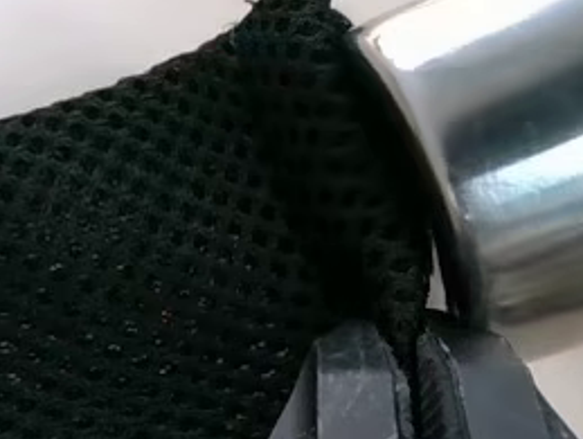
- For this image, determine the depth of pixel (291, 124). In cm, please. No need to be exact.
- Looks like 10 cm.
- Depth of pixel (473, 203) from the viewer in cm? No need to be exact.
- About 9 cm.
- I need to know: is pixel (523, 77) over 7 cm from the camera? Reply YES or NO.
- YES.
